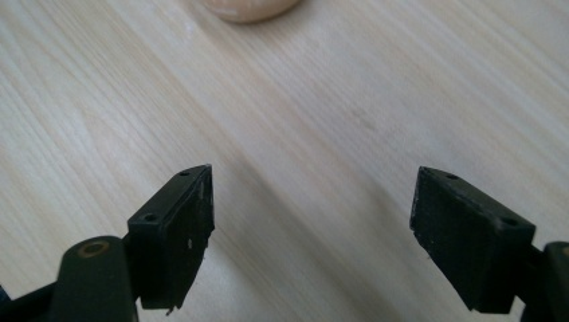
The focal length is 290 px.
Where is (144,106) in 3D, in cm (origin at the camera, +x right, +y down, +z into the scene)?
(-6.1, -2.4, 12.7)

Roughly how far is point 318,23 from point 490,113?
8.5 cm

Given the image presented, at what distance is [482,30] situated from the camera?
12.8cm

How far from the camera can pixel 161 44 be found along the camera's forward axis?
0.130 m

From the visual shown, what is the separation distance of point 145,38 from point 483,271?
0.487 feet

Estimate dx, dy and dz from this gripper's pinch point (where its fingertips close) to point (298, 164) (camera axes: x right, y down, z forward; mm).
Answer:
(-3, -5, 11)

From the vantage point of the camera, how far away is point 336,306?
118 millimetres

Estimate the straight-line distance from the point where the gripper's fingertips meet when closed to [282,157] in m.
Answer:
0.017

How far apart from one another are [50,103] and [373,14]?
0.485 ft

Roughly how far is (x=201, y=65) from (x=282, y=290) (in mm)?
101

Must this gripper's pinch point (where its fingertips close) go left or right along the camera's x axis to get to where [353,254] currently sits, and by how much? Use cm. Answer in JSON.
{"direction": "right", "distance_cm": 2.0}

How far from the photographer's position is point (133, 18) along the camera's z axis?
13.1 cm

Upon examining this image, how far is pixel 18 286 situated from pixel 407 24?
19.9 cm

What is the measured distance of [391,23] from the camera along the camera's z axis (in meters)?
0.128

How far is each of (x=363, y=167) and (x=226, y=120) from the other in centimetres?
6.2

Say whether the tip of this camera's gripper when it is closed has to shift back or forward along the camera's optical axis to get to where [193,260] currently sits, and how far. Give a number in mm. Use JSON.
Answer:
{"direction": "back", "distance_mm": 34}

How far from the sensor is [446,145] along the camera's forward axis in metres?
0.125

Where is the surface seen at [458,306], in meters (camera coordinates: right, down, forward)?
(0.071, 0.060, 0.118)

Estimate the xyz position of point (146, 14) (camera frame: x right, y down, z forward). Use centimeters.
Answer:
(-6.2, -6.6, 13.1)

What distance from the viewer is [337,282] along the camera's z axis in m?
0.119

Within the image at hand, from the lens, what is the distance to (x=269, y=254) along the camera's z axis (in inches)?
4.72

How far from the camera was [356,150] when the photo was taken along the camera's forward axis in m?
0.124
